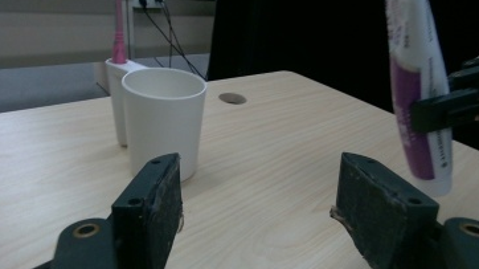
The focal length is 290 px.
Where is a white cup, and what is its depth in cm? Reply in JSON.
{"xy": [174, 122], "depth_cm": 24.5}
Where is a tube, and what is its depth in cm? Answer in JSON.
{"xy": [418, 76], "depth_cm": 18.8}
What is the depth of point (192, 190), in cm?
28.8
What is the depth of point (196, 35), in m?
1.793
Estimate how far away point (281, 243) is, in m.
0.247
